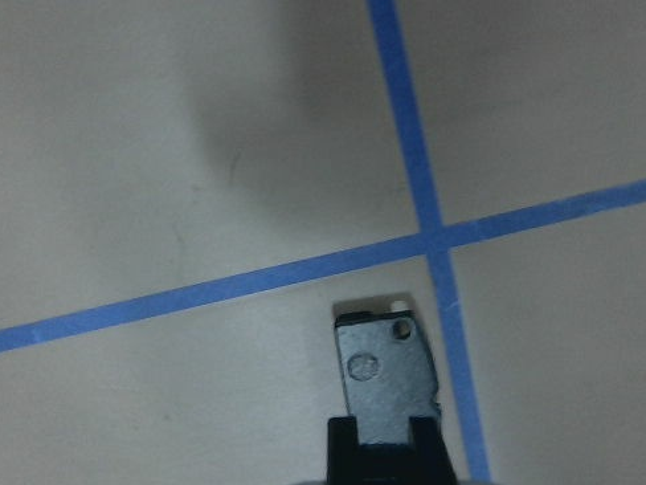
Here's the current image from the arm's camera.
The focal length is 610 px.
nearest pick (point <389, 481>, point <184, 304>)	point <389, 481>
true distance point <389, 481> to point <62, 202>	175 mm
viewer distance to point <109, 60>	223 mm
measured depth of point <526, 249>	259 mm
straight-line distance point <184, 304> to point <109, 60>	100 mm
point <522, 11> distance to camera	225 mm
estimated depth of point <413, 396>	268 mm
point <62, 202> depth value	241 mm
